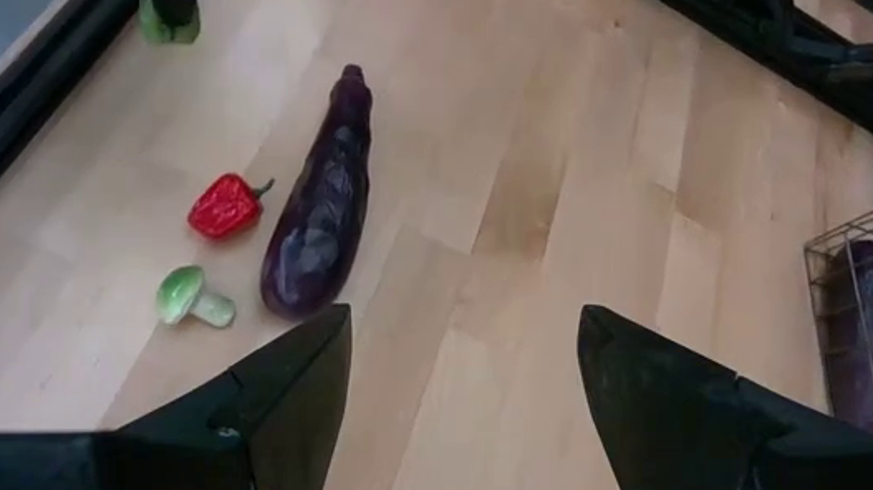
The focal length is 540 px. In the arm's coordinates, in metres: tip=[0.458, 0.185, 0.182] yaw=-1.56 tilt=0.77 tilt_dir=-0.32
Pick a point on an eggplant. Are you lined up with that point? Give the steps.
Eggplant: pixel (322, 199)
Spot straight below the gripper: (334, 396)
Gap right in the image ≈ -0.017 m
Gap up in the image ≈ 0.093 m
Image right, in the arm's axes = (cos(yaw), sin(yaw)) = (cos(-1.56), sin(-1.56)) = (0.011, -1.000)
Image up, in the arm's axes = (-sin(yaw), cos(yaw)) = (1.000, 0.011)
Move = gap right * image right + gap up * image up = -0.017 * (0.011, -1.000) + 0.093 * (1.000, 0.011) = (0.093, 0.018) m
Target = tip + move = (0.458, 0.185) + (0.093, 0.018) = (0.551, 0.203) m
Distance to move = sqrt(0.093^2 + 0.018^2) = 0.095 m
Lined up (within 0.02 m)? 0.095 >= 0.02, so no
